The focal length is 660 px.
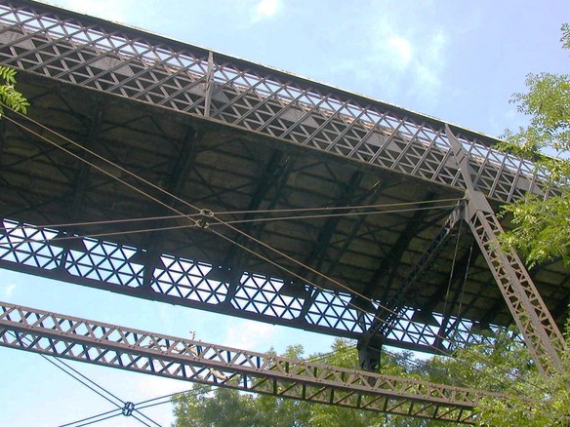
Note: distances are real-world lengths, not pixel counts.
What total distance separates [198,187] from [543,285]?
1220 centimetres

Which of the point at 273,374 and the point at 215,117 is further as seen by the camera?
the point at 215,117

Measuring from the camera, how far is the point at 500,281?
14.0 meters

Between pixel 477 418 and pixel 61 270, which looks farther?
pixel 61 270

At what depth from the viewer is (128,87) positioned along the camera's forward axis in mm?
15277

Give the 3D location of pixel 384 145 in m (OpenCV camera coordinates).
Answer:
(2.50, -1.71, 16.63)

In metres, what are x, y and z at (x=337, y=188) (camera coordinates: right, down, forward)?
(1.45, -0.69, 18.30)

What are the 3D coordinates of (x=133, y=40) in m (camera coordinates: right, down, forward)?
(-3.75, -4.28, 16.33)

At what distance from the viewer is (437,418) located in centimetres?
1359

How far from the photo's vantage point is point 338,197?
18428 millimetres

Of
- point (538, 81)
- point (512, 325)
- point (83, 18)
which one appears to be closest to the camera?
point (538, 81)

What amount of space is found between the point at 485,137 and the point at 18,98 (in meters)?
14.6

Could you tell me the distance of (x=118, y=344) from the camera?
12.1 metres

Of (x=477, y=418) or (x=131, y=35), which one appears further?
(x=131, y=35)

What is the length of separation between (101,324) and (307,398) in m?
4.26

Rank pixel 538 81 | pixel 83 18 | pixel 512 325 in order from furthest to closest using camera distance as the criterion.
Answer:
pixel 512 325, pixel 83 18, pixel 538 81

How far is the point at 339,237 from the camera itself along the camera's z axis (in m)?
19.8

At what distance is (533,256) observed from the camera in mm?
11185

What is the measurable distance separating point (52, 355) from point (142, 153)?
6.88 m

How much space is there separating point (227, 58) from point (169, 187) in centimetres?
368

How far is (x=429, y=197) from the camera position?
1848 centimetres

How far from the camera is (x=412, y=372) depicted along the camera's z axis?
66.3 ft

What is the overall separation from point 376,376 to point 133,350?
15.6 ft
